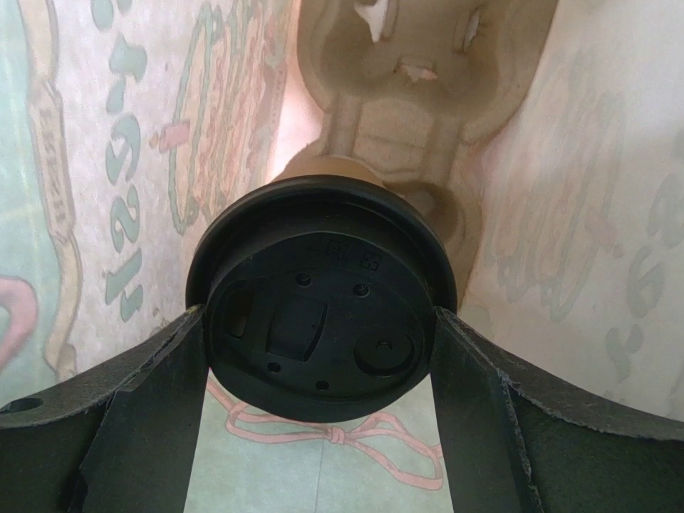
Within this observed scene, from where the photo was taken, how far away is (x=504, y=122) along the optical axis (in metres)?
0.22

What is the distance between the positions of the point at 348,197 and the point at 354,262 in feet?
0.06

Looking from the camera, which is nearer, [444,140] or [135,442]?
[135,442]

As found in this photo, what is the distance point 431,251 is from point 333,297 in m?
0.03

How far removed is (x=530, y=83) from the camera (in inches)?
8.21

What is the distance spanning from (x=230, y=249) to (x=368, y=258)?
4.0 cm

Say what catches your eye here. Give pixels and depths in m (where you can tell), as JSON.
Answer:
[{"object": "printed paper bag", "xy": [109, 160]}, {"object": "tan cup", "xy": [334, 166]}, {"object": "pulp cup carrier", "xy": [397, 74], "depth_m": 0.208}]

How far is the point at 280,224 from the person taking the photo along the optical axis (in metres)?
0.13

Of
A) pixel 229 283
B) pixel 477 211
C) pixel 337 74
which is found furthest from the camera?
pixel 477 211

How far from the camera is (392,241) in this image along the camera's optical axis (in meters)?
0.13

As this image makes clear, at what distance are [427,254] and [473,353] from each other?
42 mm

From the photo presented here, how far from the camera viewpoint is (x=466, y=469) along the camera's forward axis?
105mm

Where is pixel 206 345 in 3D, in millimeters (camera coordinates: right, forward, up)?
(-40, 133, -26)

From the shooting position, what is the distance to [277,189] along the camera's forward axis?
0.436 ft

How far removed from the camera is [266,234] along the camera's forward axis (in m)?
0.13

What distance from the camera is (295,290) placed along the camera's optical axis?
0.435ft

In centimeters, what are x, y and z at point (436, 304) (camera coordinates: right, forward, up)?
(2.9, 14.4, -1.5)

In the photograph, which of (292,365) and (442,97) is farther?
(442,97)
